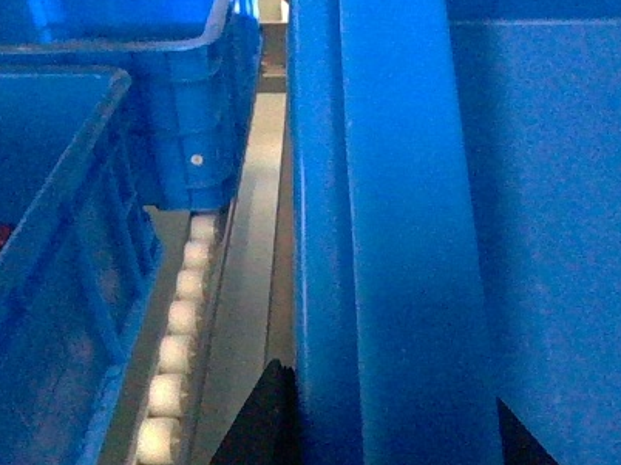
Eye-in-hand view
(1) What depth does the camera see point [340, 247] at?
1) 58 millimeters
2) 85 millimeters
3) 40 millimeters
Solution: 2)
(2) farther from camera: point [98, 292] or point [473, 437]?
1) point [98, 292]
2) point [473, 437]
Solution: 1)
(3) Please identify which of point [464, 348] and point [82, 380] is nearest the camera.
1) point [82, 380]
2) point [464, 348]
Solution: 2)
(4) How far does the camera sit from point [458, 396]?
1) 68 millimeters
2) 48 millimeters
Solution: 1)
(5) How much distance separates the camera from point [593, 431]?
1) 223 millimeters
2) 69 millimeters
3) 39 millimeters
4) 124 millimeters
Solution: 1)
